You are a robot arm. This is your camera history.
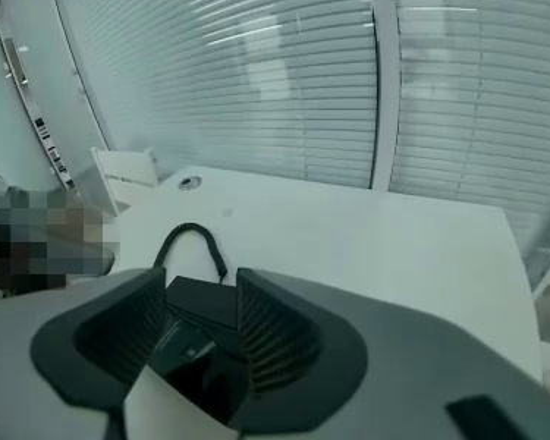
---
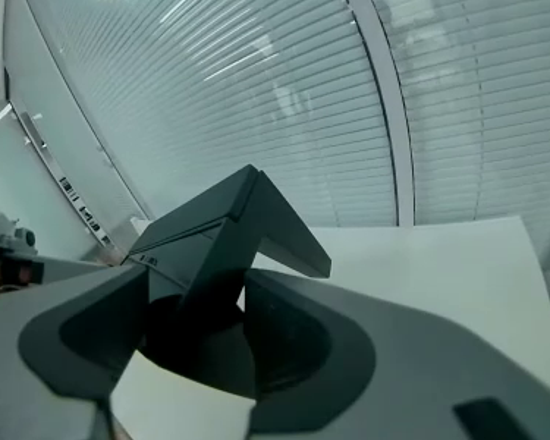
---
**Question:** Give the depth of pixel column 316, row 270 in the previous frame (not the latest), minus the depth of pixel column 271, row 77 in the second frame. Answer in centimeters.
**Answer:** -6 centimetres

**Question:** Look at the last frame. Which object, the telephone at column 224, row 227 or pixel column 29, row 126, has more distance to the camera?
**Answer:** pixel column 29, row 126

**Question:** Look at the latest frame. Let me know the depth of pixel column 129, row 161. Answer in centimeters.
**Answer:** roughly 81 centimetres

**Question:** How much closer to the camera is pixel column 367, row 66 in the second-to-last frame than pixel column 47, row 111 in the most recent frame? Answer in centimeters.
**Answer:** 46 centimetres

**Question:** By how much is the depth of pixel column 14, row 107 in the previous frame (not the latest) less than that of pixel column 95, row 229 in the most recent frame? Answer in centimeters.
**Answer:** 139 centimetres

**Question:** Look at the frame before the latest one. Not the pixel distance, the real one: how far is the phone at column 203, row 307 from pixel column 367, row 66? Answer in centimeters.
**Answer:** roughly 46 centimetres

